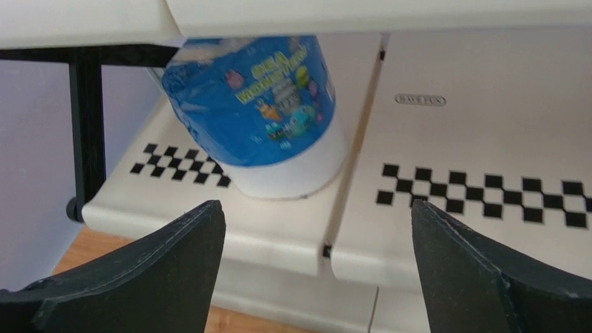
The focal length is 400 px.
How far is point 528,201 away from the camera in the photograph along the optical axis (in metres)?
0.256

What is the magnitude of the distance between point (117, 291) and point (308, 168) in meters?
0.214

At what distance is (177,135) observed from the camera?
397 mm

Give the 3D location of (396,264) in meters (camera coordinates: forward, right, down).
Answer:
(0.254, 0.065, 0.064)

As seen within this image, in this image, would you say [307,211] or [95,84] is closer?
[307,211]

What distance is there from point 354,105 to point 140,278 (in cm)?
28.8

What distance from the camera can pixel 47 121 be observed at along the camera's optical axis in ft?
2.146

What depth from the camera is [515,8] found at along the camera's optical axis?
88 mm

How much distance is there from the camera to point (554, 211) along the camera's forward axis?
0.809 feet

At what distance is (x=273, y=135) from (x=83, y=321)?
0.193 m

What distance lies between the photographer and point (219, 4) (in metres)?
0.117

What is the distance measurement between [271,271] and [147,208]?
0.685ft

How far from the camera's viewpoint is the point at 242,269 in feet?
1.696

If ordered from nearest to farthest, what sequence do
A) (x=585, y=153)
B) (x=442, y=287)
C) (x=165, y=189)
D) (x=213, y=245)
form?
(x=442, y=287) → (x=213, y=245) → (x=585, y=153) → (x=165, y=189)

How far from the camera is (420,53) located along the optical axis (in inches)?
14.43

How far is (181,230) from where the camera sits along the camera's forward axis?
0.370 ft

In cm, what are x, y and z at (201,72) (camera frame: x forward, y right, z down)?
(22.0, -5.1, -5.1)

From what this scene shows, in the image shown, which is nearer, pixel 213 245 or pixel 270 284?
pixel 213 245

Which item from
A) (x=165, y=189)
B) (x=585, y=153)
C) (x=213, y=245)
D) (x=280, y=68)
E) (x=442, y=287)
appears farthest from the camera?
(x=165, y=189)

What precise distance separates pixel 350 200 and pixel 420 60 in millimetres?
160

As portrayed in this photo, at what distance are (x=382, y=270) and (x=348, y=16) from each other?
19.3cm

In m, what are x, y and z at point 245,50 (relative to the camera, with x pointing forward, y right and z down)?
(0.214, -0.026, -0.062)

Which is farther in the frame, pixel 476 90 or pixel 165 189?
pixel 165 189
